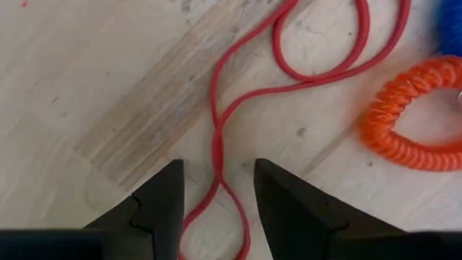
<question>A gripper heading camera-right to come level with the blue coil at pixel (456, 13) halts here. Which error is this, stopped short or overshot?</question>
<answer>Stopped short.</answer>
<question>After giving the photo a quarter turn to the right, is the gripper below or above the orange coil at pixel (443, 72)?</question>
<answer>Above.</answer>
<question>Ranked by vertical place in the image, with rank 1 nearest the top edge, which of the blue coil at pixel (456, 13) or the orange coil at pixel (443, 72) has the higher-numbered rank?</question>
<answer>The orange coil.</answer>
